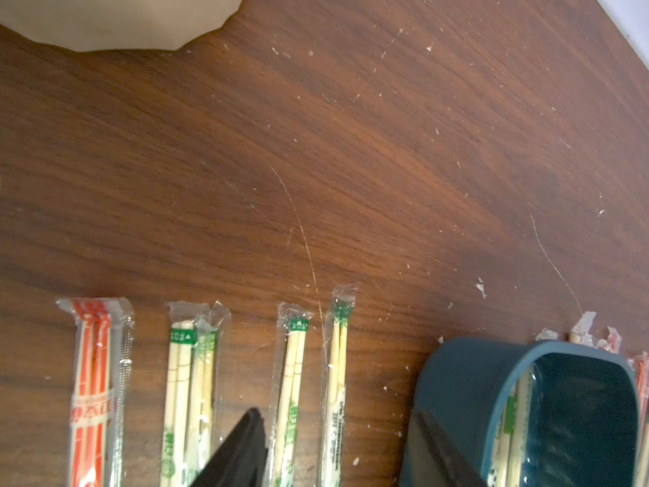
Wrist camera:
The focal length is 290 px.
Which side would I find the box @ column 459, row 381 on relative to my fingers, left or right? Right
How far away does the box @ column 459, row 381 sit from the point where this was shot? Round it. 6 in
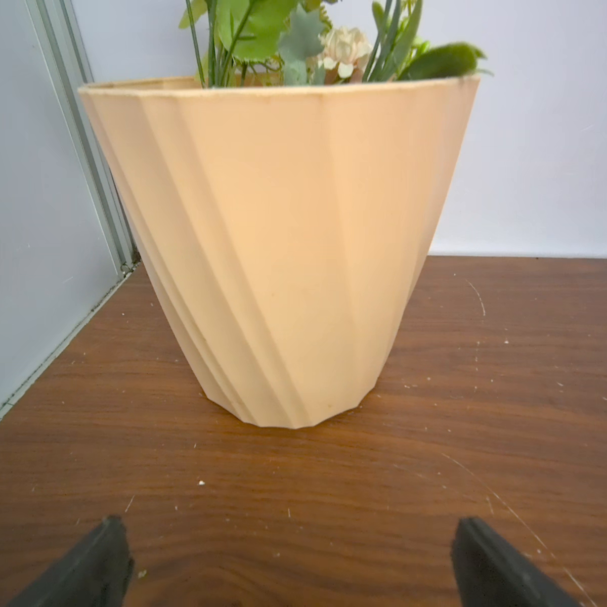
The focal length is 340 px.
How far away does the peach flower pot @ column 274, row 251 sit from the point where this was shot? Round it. 6 in
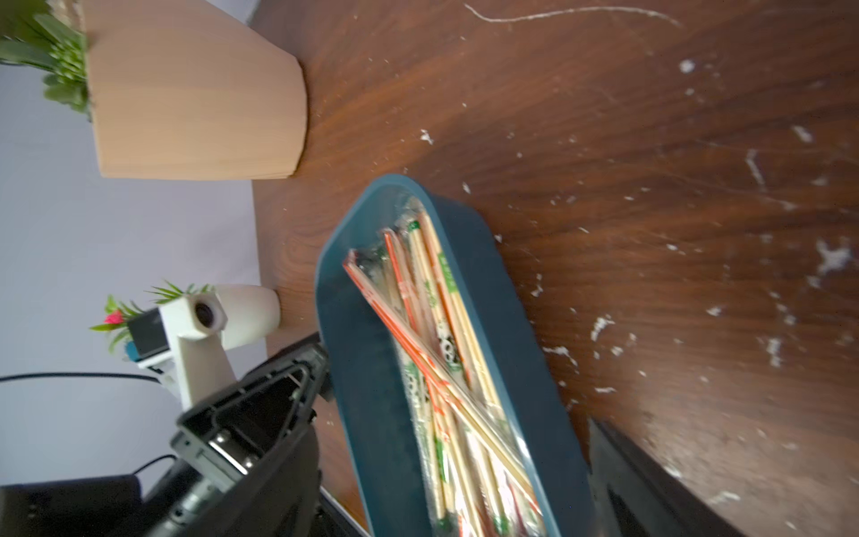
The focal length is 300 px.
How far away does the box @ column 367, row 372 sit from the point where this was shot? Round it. 10 in
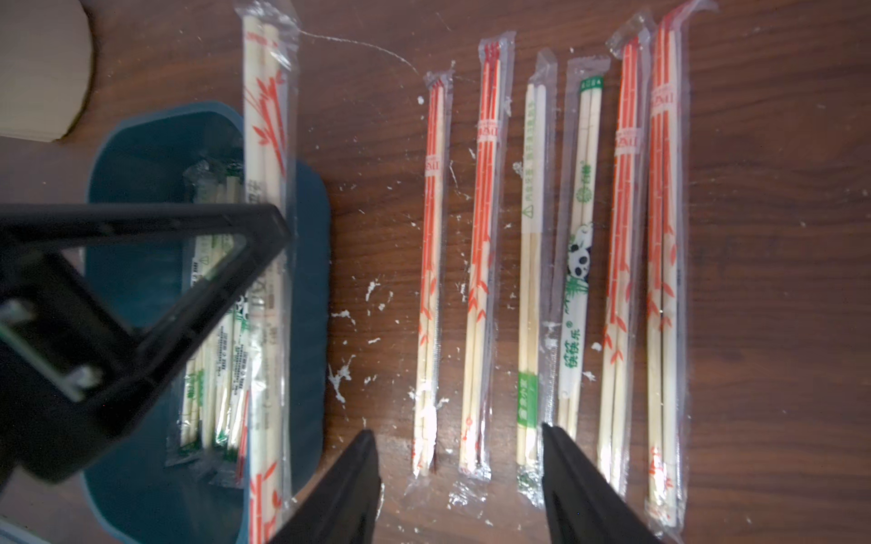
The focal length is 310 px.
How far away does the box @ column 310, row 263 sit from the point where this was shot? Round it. 8 in
